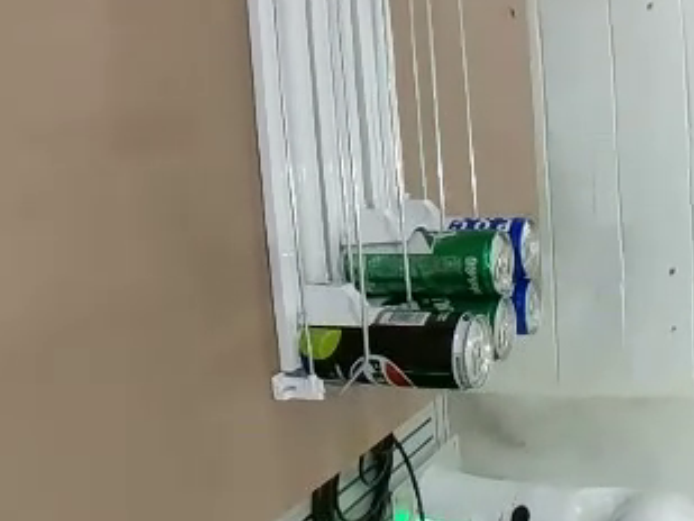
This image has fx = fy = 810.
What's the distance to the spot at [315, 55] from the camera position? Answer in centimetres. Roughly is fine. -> It's 63 centimetres away.
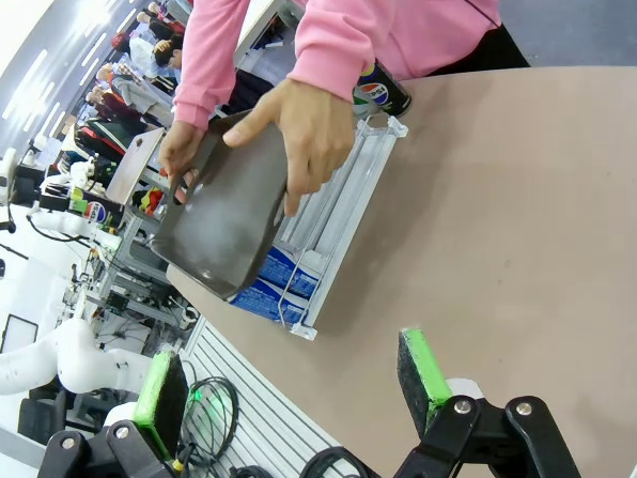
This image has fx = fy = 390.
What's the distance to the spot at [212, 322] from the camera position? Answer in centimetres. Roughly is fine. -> It's 81 centimetres away.
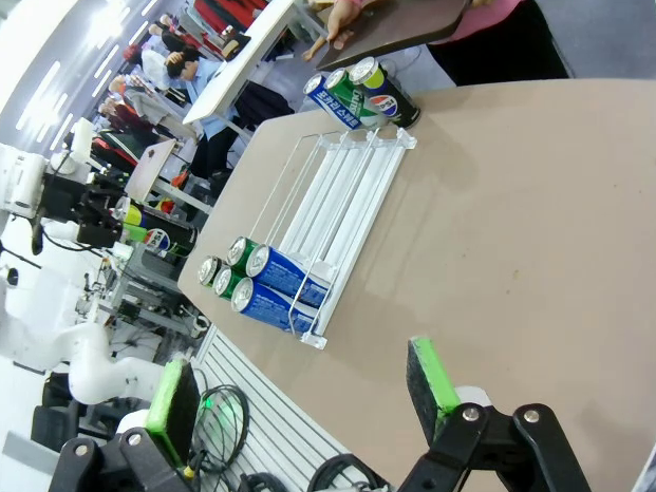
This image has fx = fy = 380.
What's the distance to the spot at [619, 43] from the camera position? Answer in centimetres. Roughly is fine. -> It's 126 centimetres away.
